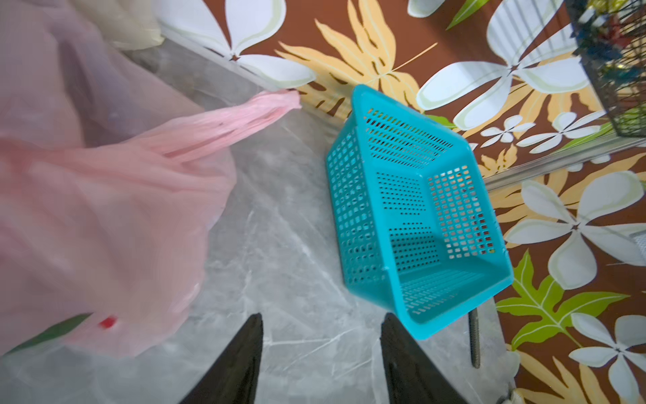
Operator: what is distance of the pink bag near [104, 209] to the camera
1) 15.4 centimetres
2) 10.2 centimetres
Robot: 2) 10.2 centimetres
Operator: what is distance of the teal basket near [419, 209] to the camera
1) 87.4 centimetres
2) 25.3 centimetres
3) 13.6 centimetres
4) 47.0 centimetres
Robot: 4) 47.0 centimetres
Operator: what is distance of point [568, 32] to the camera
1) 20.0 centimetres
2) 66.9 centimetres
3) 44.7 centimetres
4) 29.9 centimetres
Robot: 4) 29.9 centimetres
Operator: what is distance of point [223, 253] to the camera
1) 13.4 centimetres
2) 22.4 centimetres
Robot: 2) 22.4 centimetres
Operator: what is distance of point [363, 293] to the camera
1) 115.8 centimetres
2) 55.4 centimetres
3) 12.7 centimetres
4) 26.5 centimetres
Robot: 4) 26.5 centimetres
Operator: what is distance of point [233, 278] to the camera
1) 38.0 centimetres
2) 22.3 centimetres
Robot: 2) 22.3 centimetres
